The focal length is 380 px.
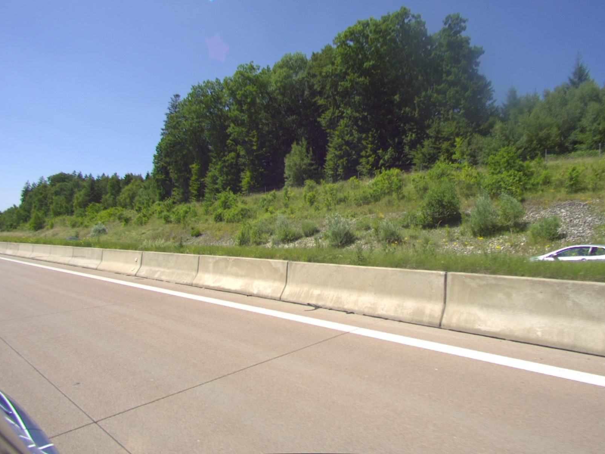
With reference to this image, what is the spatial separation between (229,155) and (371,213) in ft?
150

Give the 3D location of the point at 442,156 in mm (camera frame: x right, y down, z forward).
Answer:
(19979, -9827, 53229)

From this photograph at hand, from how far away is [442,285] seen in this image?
5.75m

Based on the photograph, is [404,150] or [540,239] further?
[404,150]

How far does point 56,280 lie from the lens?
478 inches

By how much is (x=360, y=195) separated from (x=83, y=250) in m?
33.9

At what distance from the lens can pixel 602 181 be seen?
1209 inches

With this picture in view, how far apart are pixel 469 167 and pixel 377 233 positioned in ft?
49.8

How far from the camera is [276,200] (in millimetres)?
62109

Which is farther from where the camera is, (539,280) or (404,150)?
(404,150)

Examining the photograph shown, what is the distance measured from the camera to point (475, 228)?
2956cm

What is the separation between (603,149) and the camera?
4542cm

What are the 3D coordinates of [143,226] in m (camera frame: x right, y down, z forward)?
(-32.50, -0.23, 78.35)

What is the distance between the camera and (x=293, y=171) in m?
68.5

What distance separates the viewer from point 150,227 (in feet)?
243

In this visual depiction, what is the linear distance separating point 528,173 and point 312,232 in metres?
22.7

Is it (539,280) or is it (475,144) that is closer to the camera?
(539,280)

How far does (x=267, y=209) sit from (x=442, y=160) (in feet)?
81.1

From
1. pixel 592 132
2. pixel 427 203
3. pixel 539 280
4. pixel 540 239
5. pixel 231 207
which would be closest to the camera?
pixel 539 280

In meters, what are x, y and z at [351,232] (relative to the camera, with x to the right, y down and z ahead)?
(4.89, 0.48, 37.38)

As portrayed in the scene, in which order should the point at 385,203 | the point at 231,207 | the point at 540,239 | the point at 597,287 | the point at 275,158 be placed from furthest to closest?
the point at 275,158, the point at 231,207, the point at 385,203, the point at 540,239, the point at 597,287

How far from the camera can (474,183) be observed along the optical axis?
37.6m

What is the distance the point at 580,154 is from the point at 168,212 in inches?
2779
